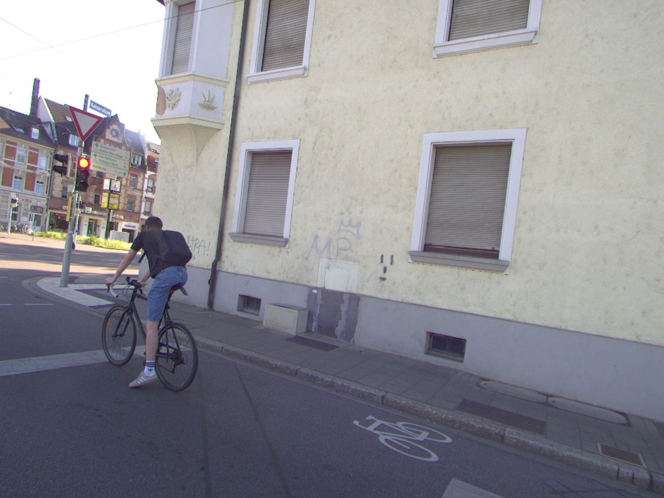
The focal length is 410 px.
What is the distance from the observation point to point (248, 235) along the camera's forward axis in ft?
28.9

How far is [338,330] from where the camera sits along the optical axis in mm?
7346

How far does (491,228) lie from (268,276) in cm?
425

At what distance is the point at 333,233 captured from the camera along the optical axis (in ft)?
25.1

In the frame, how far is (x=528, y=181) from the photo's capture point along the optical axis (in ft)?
20.2

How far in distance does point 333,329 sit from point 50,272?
10.5 metres

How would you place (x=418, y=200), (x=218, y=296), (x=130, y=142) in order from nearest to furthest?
1. (x=418, y=200)
2. (x=218, y=296)
3. (x=130, y=142)

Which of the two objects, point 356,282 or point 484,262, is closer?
point 484,262

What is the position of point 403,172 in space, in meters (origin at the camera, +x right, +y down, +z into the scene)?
(1.22, -1.25, 7.09)

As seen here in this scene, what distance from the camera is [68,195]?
55.2 meters

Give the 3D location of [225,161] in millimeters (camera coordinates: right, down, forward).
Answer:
(-2403, -1879, 9128)

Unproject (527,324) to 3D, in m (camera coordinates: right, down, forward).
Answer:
(2.80, 1.04, 6.00)

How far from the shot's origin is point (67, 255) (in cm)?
2057

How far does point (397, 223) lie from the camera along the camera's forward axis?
23.2ft

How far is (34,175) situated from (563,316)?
62400mm

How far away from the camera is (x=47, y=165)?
52572 millimetres

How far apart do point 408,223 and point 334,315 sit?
2039mm

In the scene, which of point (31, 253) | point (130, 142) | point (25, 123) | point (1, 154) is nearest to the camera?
point (31, 253)

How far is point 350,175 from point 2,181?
5779 centimetres

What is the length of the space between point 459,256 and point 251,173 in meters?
4.73

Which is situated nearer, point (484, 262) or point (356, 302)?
point (484, 262)

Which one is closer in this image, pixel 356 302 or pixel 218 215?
pixel 356 302

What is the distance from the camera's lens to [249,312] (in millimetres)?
8586
